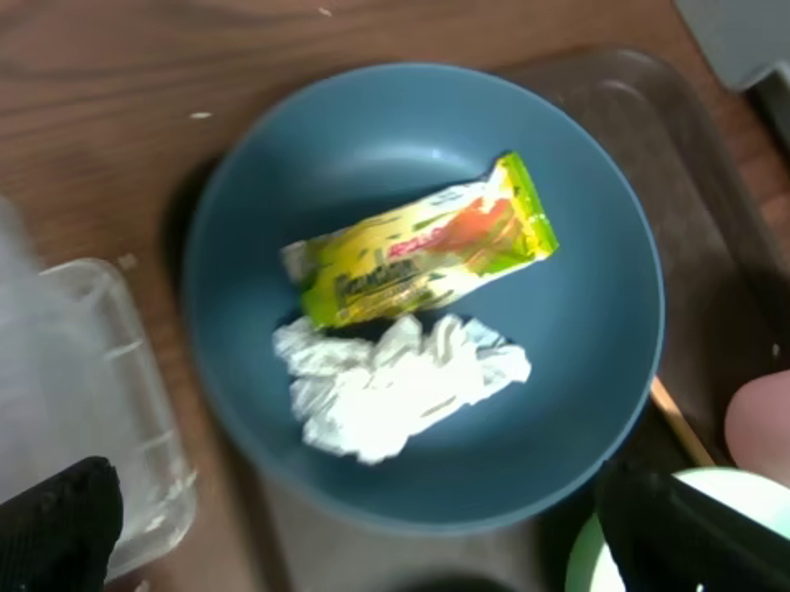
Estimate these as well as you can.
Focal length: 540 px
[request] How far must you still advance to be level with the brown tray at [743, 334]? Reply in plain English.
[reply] Looking down the gripper's axis, the fingertips are behind the brown tray at [743, 334] by 17.5 centimetres.
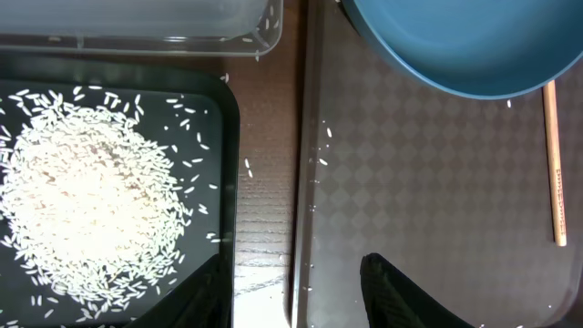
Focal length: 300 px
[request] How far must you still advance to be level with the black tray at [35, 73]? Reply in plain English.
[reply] Looking down the gripper's axis, the fingertips are behind the black tray at [35, 73] by 10.5 centimetres.
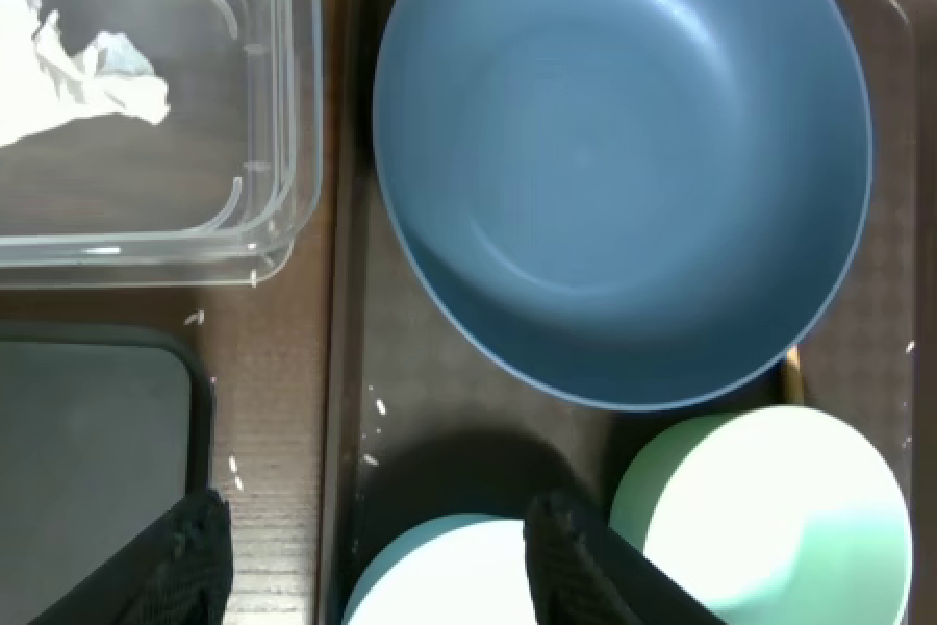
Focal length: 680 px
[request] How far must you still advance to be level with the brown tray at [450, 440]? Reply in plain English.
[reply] Looking down the gripper's axis, the fingertips are behind the brown tray at [450, 440] by 15.3 centimetres.
